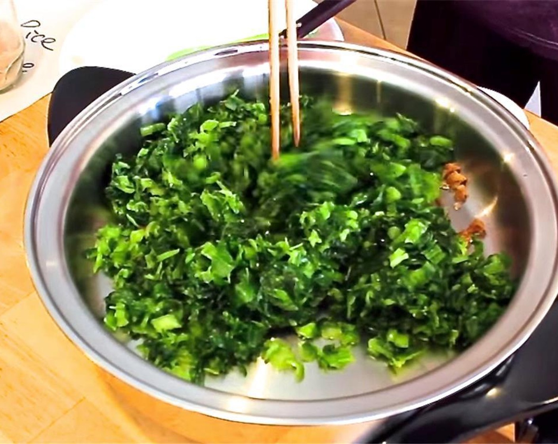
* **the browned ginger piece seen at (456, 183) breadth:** 1 centimetre.
